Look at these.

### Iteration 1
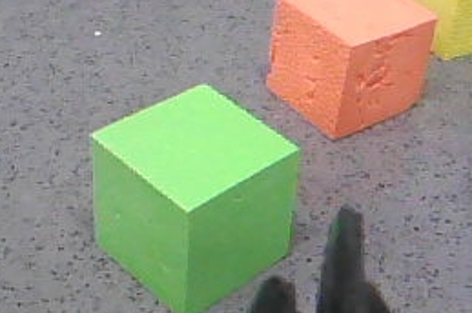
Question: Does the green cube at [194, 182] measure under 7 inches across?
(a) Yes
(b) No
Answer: a


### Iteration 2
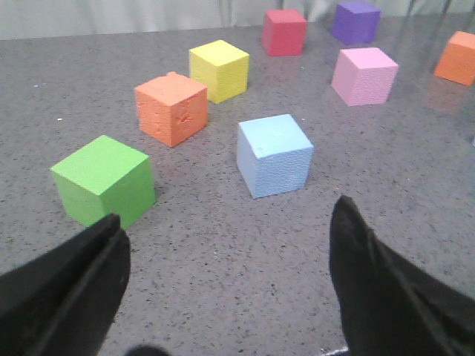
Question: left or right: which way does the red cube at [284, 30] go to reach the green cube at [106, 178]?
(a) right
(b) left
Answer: b

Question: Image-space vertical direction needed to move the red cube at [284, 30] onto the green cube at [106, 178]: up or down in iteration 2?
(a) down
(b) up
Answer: a

